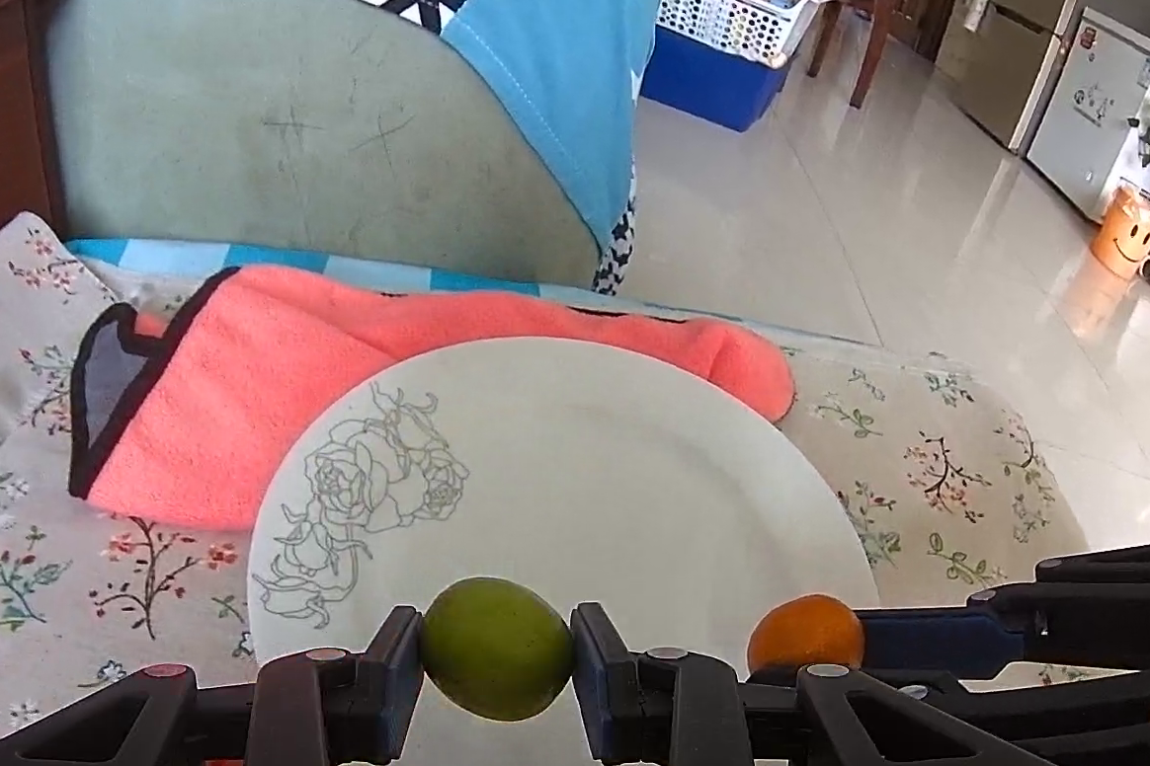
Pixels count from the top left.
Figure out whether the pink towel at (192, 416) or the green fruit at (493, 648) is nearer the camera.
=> the green fruit
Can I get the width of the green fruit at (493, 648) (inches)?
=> around 1.2 inches
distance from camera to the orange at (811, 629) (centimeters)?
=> around 16.6 centimeters
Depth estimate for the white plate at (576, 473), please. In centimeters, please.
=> around 26.2 centimeters
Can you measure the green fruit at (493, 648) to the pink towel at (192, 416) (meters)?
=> around 0.156 meters
